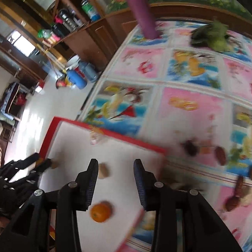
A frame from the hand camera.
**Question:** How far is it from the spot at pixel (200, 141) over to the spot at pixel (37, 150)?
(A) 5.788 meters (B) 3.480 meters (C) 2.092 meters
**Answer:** C

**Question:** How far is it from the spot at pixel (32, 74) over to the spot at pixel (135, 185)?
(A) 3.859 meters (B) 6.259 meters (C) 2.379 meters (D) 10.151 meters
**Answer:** A

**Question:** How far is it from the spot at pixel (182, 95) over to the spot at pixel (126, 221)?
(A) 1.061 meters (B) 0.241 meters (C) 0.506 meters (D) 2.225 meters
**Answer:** B

